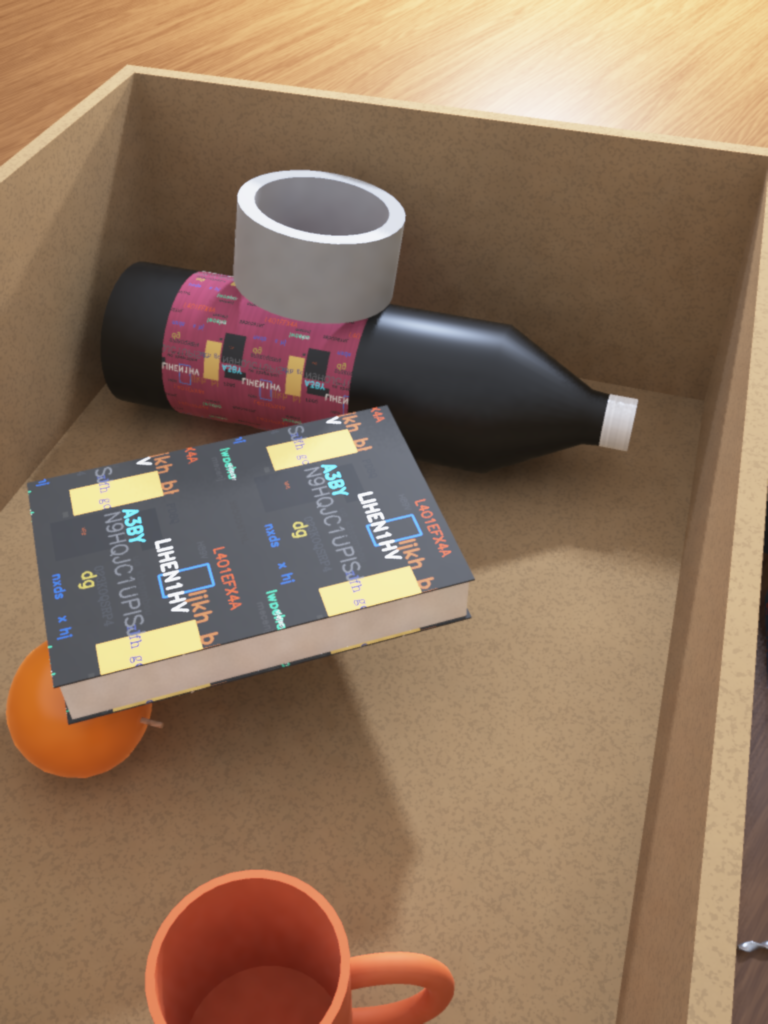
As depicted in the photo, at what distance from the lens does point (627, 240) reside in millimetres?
632

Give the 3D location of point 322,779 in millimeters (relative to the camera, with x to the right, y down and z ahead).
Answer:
(-28, 123, 486)

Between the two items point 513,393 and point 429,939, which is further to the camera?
point 513,393

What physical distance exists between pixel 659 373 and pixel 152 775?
0.407 m

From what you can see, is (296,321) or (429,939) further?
(296,321)

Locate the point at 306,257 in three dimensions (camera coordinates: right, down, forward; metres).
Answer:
(-0.041, -0.135, 0.562)

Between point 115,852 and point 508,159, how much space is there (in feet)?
1.418

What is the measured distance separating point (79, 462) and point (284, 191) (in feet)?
0.667

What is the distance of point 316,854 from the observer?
0.459 m

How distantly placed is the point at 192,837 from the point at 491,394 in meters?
0.275

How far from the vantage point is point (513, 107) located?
1.027m

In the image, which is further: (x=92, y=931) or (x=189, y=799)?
(x=189, y=799)

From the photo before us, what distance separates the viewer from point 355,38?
115.5 centimetres

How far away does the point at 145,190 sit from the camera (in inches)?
27.49

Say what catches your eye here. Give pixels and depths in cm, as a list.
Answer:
- mug (276,961): 41.7 cm

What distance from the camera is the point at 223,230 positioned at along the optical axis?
0.713m

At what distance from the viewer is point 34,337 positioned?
1.997 feet

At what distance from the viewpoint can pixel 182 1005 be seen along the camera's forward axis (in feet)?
1.282
